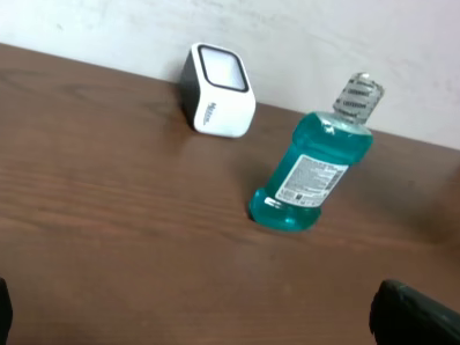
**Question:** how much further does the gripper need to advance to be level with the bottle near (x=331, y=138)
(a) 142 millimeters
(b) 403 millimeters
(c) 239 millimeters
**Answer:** (c) 239 millimeters

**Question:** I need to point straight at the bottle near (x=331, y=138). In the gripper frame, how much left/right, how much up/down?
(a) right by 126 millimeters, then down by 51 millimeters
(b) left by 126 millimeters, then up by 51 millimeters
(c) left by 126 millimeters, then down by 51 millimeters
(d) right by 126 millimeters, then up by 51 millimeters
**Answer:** (a) right by 126 millimeters, then down by 51 millimeters

